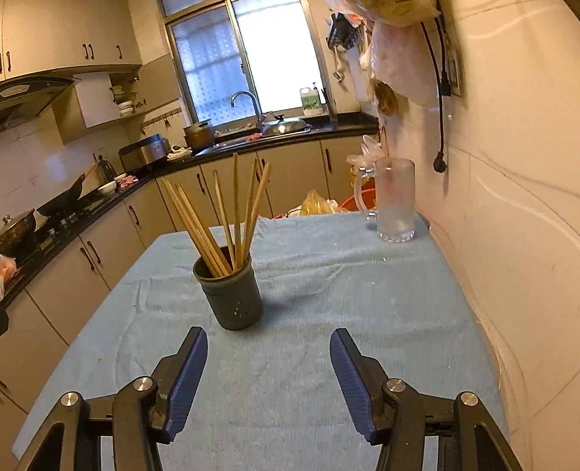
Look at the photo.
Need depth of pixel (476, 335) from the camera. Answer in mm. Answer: 269 mm.
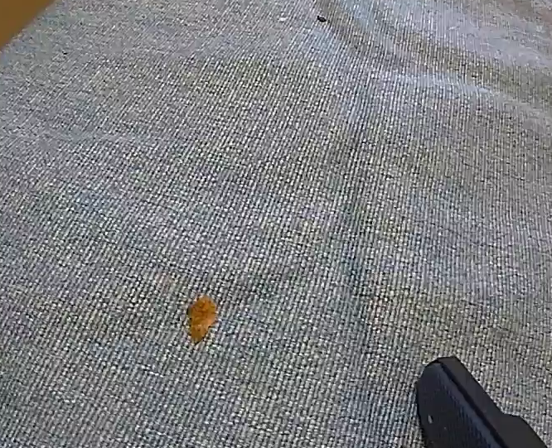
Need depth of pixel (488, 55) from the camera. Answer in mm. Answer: 197 mm.
